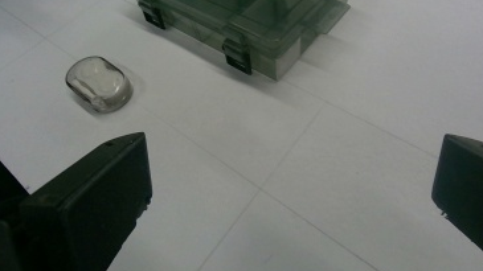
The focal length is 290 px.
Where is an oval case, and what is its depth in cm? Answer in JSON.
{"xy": [99, 83], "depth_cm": 25.5}
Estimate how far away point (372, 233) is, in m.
0.190
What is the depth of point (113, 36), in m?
0.312
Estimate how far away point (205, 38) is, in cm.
27.8
